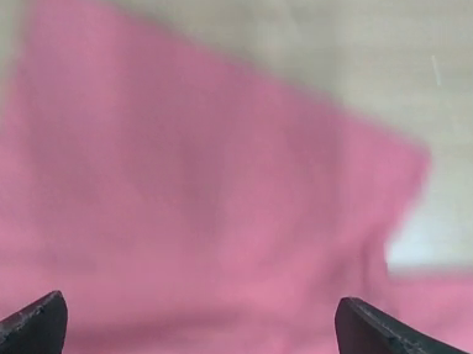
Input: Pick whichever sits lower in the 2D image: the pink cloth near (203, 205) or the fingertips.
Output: the fingertips
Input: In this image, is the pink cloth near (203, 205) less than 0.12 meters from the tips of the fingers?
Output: yes
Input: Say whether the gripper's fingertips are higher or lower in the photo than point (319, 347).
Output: higher
